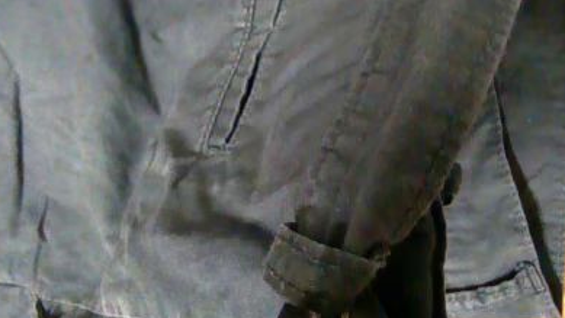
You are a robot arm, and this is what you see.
the surface at (253, 108) → the surface at (262, 305) length: 9.1 cm
viewer distance to the surface at (150, 54): 24.1 cm
camera range to the surface at (25, 2): 25.9 cm
the surface at (222, 243) ↔ the surface at (270, 90) distance: 7.4 cm
the surface at (270, 90) camera distance: 21.8 cm
the surface at (262, 305) camera depth: 22.0 cm
depth of the surface at (222, 243): 22.5 cm
depth at the surface at (259, 190): 22.0 cm
